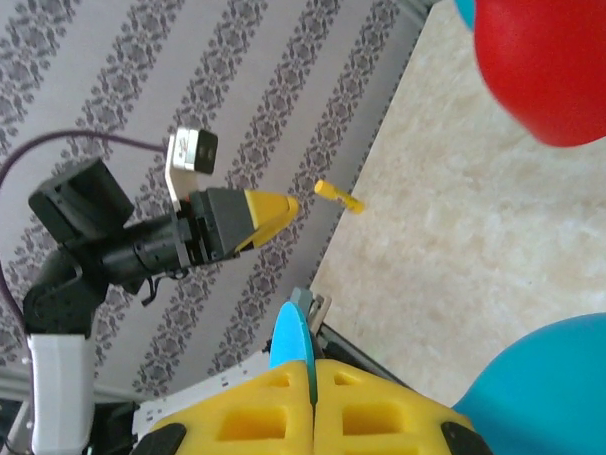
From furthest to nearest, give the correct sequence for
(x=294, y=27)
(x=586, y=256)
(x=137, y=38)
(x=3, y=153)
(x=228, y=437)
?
(x=294, y=27) > (x=137, y=38) > (x=3, y=153) > (x=586, y=256) > (x=228, y=437)

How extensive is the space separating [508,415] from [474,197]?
47.6 centimetres

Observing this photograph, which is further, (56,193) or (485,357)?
(485,357)

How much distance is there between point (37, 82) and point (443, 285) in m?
0.700

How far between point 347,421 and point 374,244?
63.4 centimetres

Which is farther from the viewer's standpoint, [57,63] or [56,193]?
[57,63]

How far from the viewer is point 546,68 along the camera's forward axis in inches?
8.39

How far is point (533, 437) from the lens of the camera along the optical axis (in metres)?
0.106

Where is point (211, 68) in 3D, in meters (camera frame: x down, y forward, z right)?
(-0.300, 0.744, -0.172)

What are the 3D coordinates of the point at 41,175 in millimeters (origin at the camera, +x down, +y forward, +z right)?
(-87, 655, -436)

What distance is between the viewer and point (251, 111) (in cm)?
78.8

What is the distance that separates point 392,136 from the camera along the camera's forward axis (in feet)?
2.559

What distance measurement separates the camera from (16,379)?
26.83 inches

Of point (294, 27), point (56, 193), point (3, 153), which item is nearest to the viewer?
point (56, 193)

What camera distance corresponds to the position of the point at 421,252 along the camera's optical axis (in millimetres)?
588

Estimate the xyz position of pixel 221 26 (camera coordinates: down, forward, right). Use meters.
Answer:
(-0.378, 0.741, -0.153)

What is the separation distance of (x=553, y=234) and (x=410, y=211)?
0.788 ft

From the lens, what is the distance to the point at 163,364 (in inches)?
30.78

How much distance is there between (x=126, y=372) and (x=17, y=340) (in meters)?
0.192

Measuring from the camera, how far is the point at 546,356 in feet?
0.399

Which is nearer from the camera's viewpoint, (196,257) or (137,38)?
(196,257)

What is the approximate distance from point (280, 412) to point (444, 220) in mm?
550

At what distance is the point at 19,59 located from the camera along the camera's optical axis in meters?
0.620
